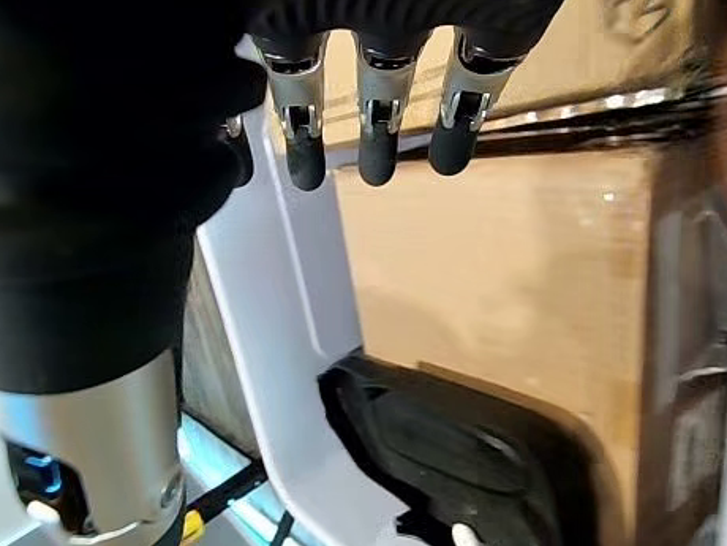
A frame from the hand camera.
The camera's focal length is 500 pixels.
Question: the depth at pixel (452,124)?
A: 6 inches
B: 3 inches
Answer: A

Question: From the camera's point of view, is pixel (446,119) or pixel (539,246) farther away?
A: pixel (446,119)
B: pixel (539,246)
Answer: B

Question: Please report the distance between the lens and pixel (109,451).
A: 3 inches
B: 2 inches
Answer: A

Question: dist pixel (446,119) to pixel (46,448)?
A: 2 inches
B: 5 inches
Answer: B

